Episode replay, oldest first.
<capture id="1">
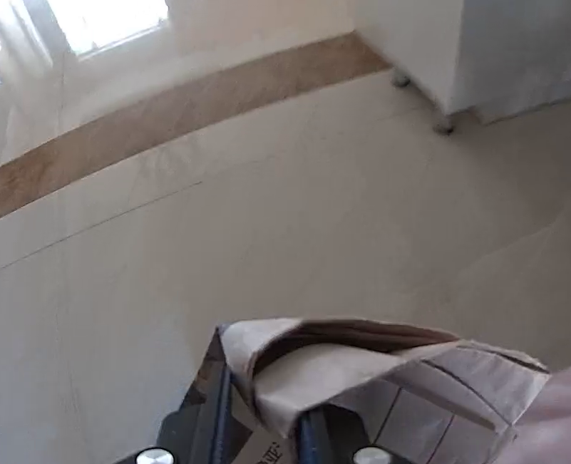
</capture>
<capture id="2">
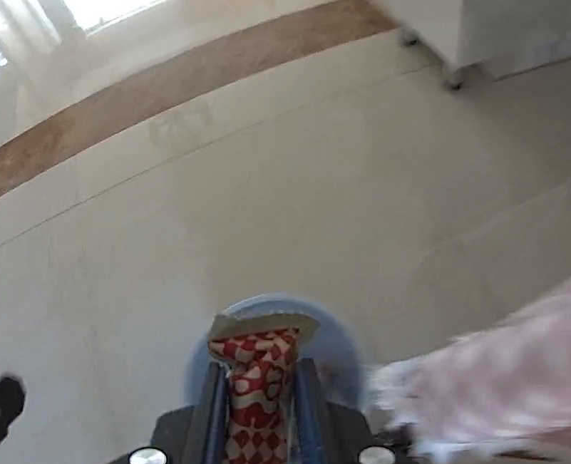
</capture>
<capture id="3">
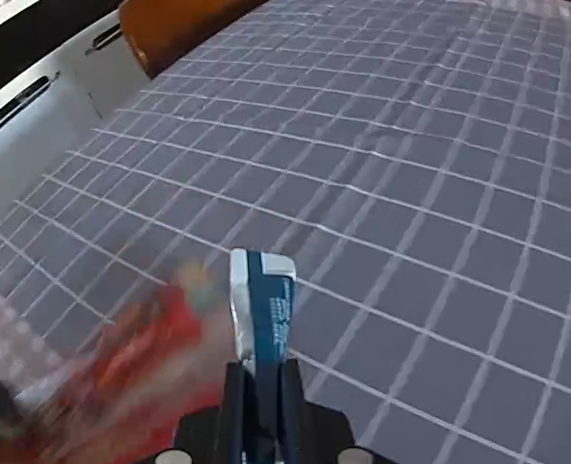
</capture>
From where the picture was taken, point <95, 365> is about 8.8 in away.
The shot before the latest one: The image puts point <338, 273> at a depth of 33.9 in.
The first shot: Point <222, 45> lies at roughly 58.9 in from the camera.
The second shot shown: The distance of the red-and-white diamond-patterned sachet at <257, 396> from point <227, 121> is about 42.7 in.
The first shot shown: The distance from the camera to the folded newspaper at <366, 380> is 4.2 in.
